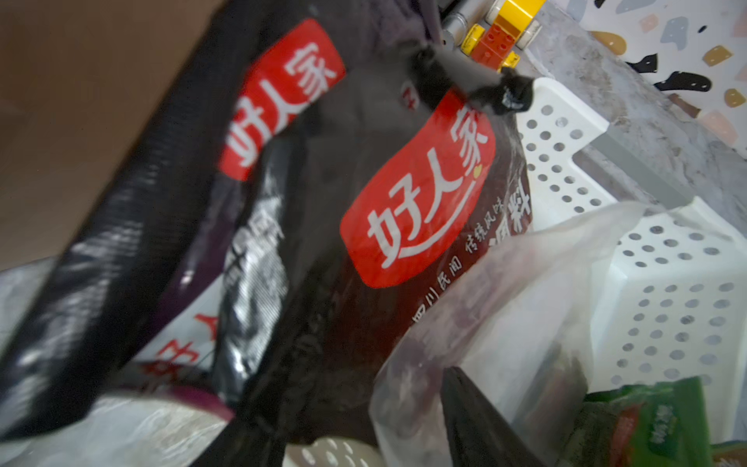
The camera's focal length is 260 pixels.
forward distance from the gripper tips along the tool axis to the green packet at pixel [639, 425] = 19 mm
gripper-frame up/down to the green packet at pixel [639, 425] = 57 mm down
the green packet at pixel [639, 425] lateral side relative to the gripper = Right
